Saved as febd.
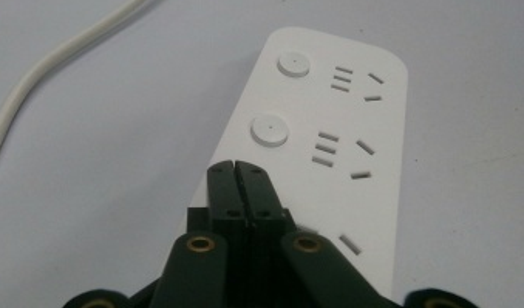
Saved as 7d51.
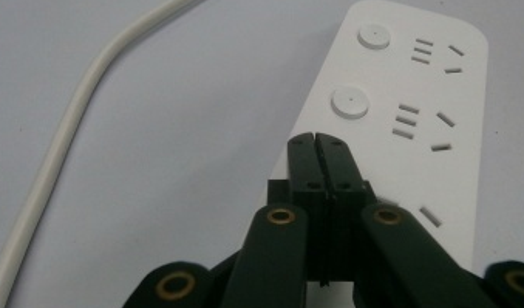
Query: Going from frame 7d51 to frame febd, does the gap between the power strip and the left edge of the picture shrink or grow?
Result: shrink
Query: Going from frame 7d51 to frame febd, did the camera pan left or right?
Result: right
